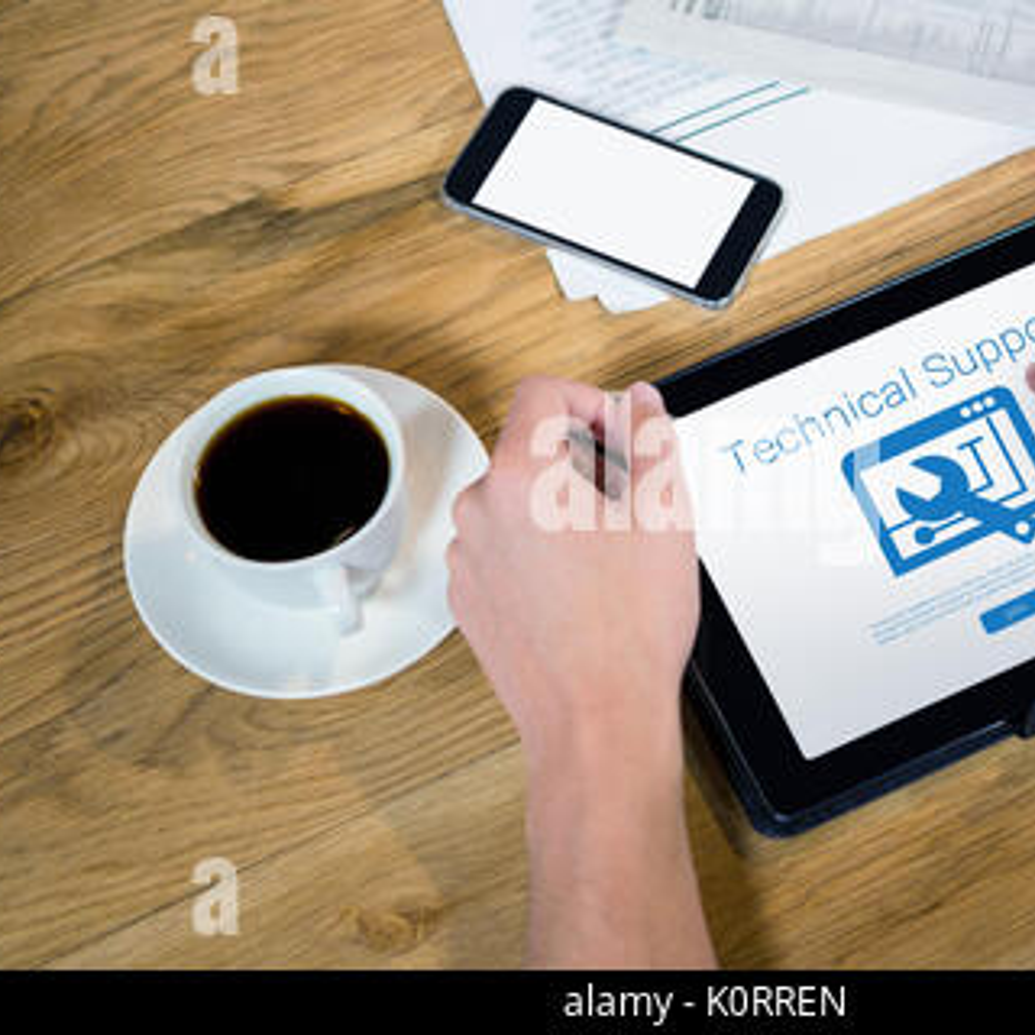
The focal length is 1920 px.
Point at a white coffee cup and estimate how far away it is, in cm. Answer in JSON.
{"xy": [325, 567], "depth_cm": 67.7}
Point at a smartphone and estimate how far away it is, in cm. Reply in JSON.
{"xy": [616, 195], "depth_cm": 77.7}
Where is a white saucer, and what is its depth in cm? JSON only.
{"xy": [305, 635], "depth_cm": 71.5}
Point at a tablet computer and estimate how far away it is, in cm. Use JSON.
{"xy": [933, 525], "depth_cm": 72.5}
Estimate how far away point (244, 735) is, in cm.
72.3
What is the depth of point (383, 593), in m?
0.723
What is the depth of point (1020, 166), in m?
0.792
